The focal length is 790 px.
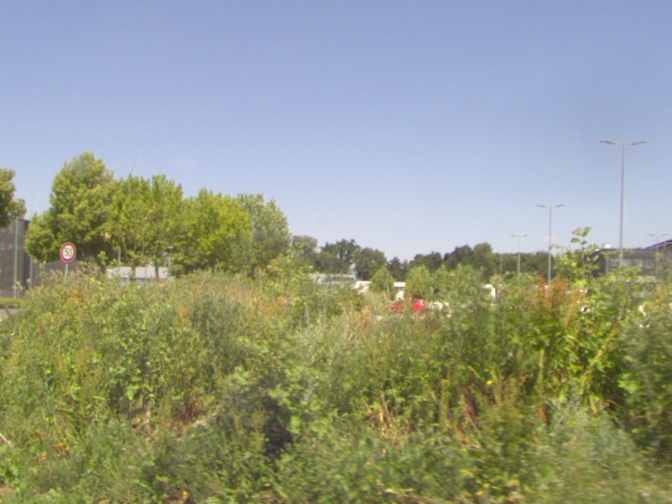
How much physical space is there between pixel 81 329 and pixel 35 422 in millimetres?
2698

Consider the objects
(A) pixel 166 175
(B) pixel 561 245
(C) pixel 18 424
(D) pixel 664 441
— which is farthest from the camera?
(A) pixel 166 175

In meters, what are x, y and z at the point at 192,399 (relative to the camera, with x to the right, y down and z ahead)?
(-1.51, 1.49, 8.13)

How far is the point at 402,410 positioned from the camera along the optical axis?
24.7 ft

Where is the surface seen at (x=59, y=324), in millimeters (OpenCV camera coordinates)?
(-4075, 1019, 11239)

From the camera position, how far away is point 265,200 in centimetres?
7830

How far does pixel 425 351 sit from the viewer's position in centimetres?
837

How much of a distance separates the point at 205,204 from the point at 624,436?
58.2 meters

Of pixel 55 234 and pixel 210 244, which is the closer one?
pixel 55 234

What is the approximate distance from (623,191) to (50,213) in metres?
36.5

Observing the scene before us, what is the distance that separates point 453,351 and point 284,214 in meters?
71.3

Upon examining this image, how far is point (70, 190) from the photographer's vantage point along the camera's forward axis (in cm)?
5324

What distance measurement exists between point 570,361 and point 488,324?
1972 millimetres

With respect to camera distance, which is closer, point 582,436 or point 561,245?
point 582,436

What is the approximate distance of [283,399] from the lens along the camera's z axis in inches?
211

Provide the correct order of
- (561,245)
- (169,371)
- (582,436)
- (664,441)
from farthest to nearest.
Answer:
(561,245) → (169,371) → (582,436) → (664,441)

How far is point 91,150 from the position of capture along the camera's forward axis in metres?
54.6

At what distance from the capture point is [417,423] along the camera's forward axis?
7.51 m

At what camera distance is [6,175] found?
40.1 meters

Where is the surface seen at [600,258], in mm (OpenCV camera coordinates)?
(2854, 77, 8941)

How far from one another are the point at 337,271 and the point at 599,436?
2362 inches

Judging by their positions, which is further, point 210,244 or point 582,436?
point 210,244

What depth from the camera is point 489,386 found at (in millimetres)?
7218
